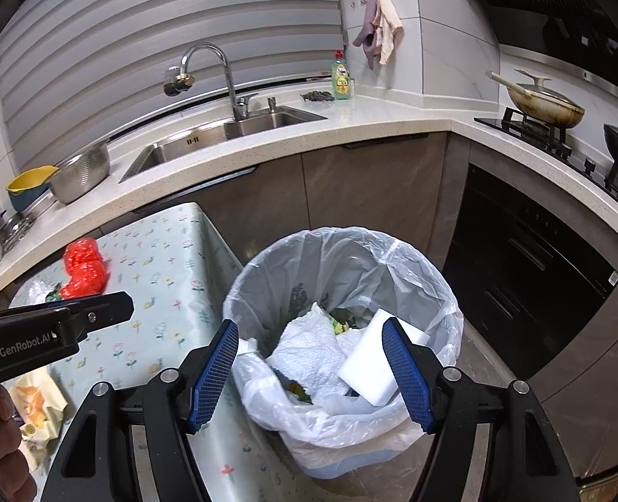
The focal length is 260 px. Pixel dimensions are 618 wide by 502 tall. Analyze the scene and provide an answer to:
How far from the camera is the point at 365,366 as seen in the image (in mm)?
268

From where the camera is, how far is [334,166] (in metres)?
0.611

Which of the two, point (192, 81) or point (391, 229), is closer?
point (192, 81)

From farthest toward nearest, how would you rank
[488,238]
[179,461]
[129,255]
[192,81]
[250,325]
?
1. [488,238]
2. [192,81]
3. [129,255]
4. [250,325]
5. [179,461]

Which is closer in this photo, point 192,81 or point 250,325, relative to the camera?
point 250,325

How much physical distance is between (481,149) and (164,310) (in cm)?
83.3

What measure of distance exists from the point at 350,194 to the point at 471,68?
801mm

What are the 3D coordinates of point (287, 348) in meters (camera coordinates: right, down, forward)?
(-0.028, 0.127, 0.320)

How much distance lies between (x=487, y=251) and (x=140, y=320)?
0.917m

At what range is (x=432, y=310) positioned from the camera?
0.909 ft

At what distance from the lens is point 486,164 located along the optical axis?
595mm

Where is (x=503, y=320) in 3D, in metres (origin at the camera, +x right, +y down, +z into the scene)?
(0.687, 0.237, 0.697)

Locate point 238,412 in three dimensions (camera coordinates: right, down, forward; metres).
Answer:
(-0.065, 0.146, 0.196)

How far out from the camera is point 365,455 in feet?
0.706

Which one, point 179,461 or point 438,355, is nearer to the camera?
point 179,461

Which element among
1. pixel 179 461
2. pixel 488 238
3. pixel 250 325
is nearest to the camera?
pixel 179 461

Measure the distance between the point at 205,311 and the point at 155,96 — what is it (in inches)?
38.86

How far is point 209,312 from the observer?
0.900 ft

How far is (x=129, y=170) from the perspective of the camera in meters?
0.563

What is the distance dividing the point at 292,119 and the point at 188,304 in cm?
72.8

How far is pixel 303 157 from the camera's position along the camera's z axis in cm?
56.4

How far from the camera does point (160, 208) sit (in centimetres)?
47.9

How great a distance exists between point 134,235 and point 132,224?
5.9 centimetres
